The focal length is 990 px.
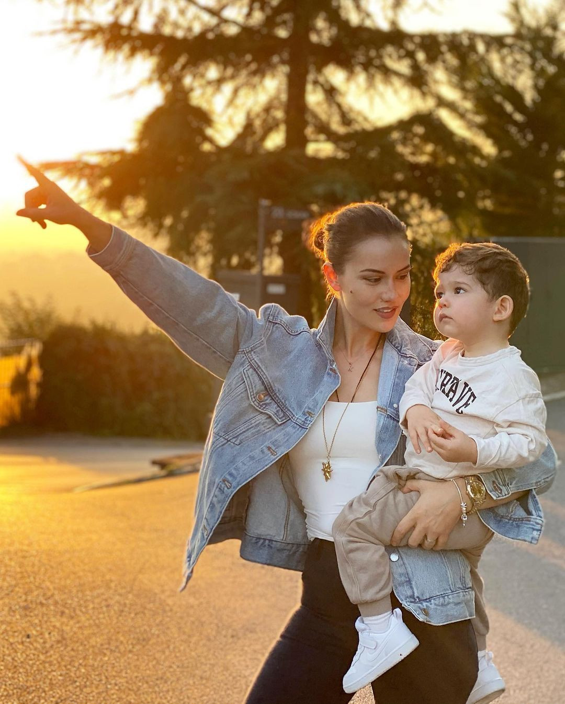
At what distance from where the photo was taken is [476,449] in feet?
6.07

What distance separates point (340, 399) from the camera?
2152 millimetres

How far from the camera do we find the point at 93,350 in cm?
1761

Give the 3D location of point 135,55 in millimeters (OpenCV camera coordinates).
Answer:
(-2281, -4607, 15406)

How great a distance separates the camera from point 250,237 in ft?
48.9

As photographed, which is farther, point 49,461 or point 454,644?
point 49,461

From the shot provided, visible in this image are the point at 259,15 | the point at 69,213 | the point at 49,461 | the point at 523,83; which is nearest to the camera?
the point at 69,213

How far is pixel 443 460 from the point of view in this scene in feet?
6.42

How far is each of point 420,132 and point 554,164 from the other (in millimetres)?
9287

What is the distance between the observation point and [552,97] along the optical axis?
23219 millimetres

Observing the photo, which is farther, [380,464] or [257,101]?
[257,101]

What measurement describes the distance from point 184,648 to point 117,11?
1304 centimetres

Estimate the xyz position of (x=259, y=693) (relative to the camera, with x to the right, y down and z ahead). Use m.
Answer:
(-0.05, 0.71, 2.06)

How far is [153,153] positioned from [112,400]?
4471mm

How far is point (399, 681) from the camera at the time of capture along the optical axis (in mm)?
1981

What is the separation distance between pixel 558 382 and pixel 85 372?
10.3m

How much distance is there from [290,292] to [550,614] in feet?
19.0

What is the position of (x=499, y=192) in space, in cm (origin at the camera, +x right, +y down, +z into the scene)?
(430, -316, 1967)

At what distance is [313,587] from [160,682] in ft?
5.55

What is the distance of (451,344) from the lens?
203 centimetres

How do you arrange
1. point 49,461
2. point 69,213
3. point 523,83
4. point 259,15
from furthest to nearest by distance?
point 523,83 > point 259,15 > point 49,461 > point 69,213

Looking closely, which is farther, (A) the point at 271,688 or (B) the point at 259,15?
(B) the point at 259,15

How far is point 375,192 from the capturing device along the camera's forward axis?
15.0 m
